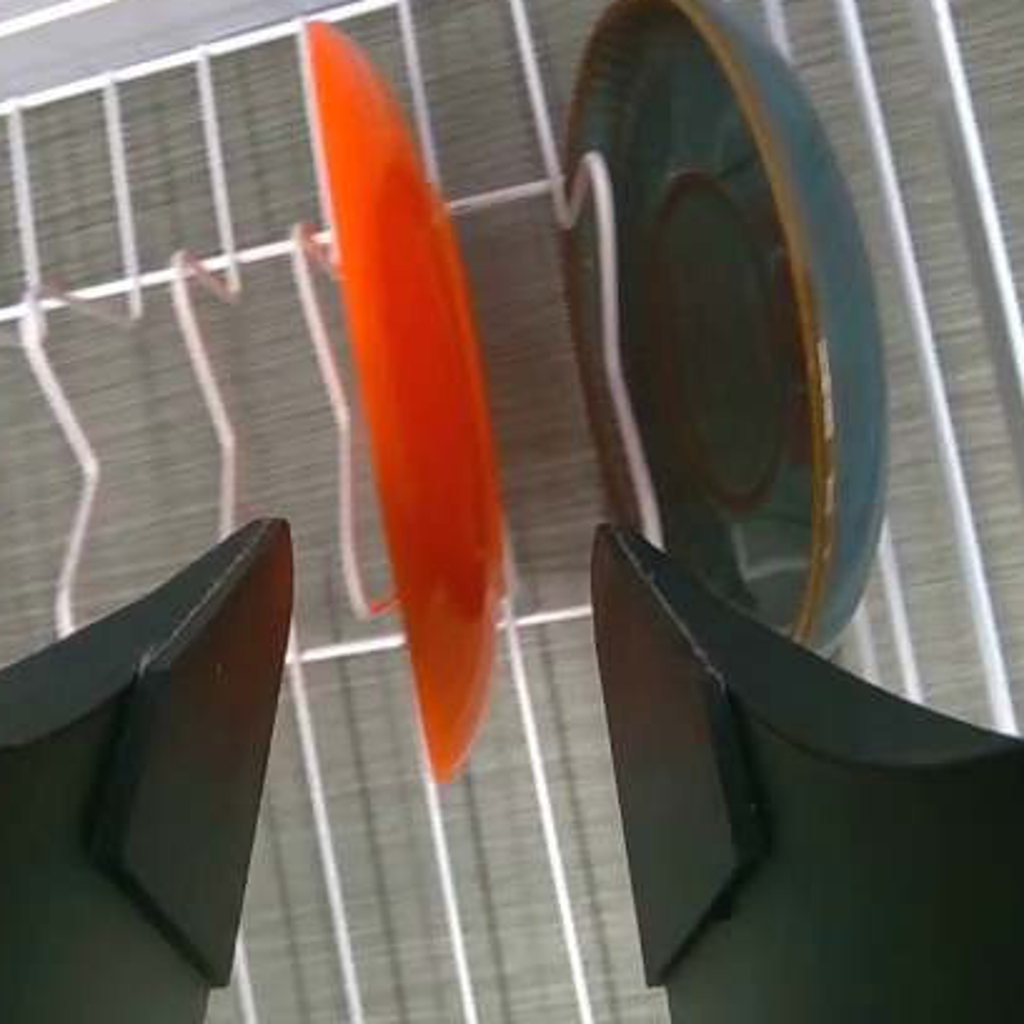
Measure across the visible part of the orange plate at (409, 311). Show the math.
Real span ~ 11.1 cm
Edges: (363, 55), (480, 718)
Span in the image = sqrt((480 - 363)**2 + (718 - 55)**2) = 673 px
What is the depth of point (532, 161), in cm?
27.8
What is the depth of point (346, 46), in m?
0.157
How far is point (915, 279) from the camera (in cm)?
25.7
